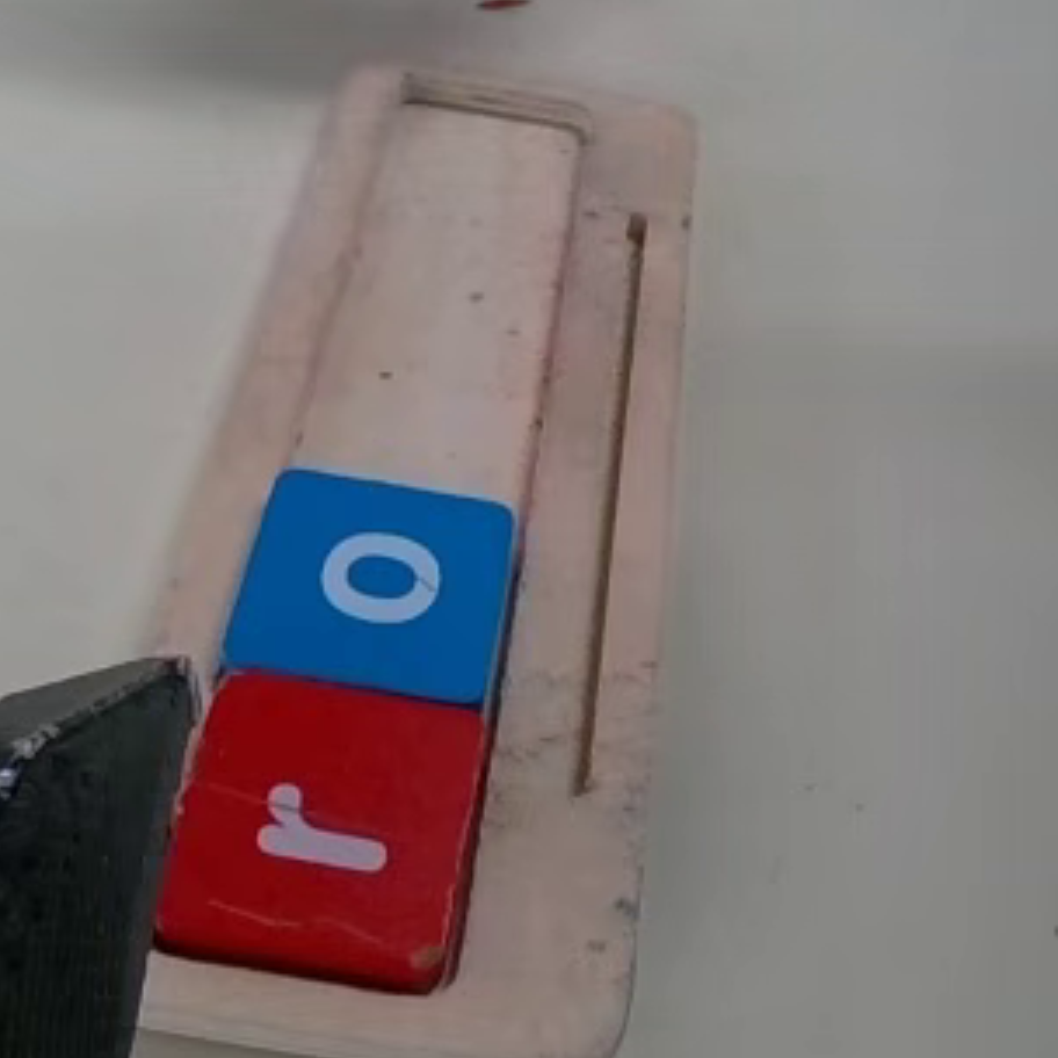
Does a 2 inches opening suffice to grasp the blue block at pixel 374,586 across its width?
Yes
